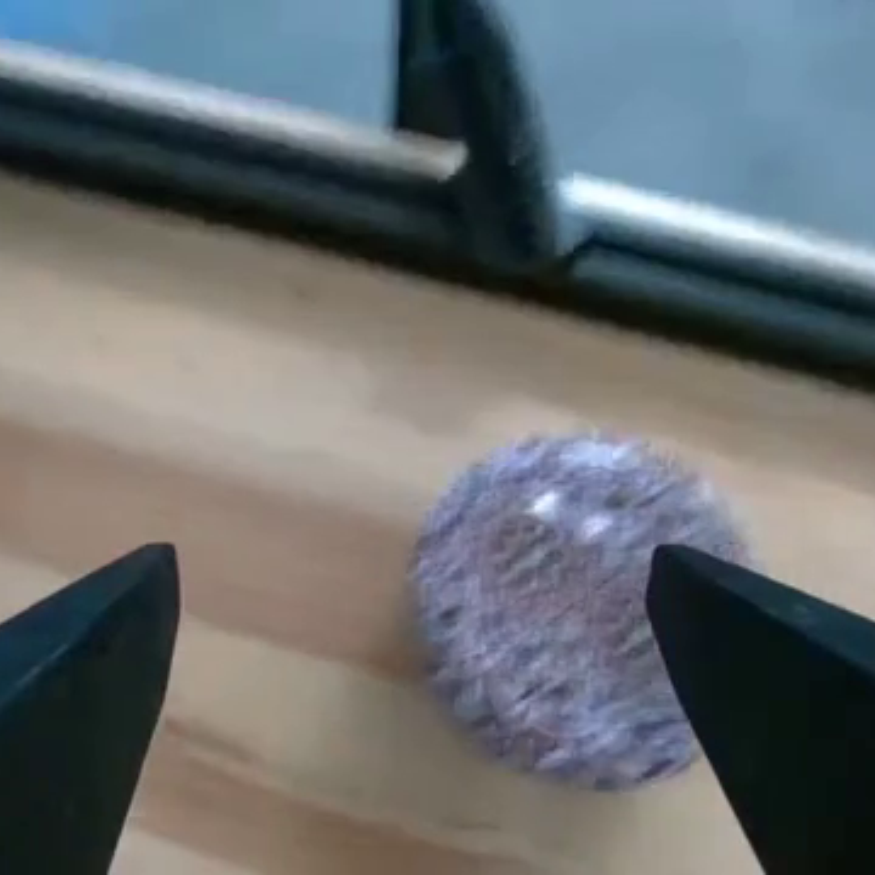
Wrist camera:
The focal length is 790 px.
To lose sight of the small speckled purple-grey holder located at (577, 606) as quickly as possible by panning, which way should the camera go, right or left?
left
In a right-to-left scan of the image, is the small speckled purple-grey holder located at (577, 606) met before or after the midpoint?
before
